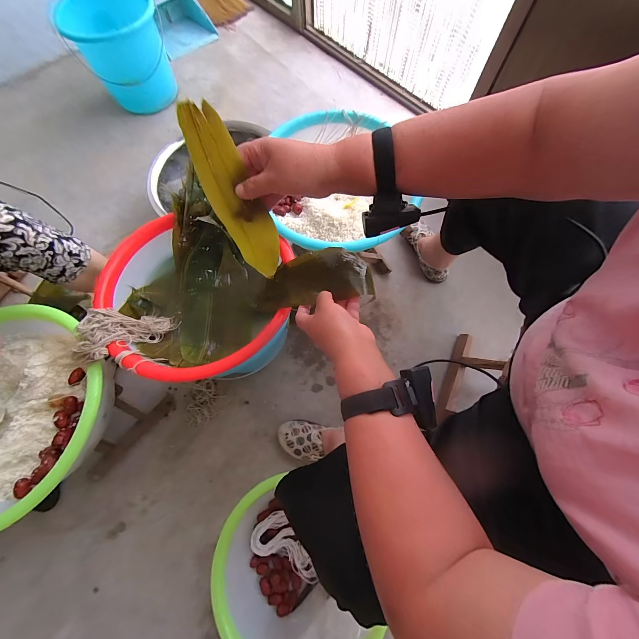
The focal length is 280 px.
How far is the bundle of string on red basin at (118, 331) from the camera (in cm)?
51.7
